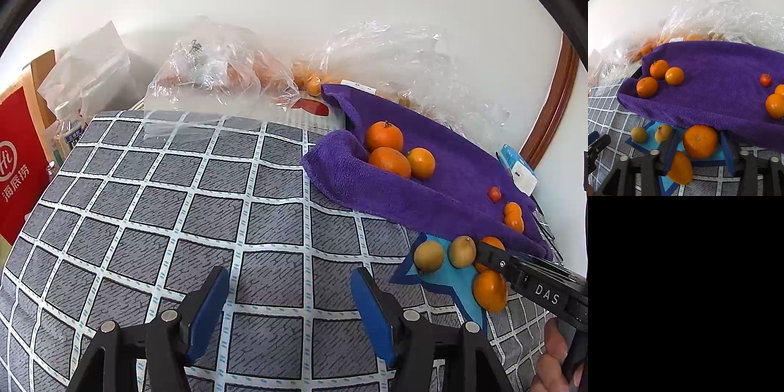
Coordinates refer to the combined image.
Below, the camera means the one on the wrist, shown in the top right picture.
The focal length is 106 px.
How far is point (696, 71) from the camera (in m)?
0.204
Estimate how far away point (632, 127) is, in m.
0.150
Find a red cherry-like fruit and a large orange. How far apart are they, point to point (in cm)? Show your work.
Red cherry-like fruit: at (765, 80), depth ≈ 15.2 cm
Large orange: at (700, 141), depth ≈ 10.1 cm
Offset across the image ≈ 13.6 cm
Depth offset = 15.2 - 10.1 = 5.1 cm
Straight-line distance = sqrt(offset across the image^2 + depth offset^2) = sqrt(13.6^2 + 5.1^2) = 14.5 cm
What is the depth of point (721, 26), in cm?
25.2
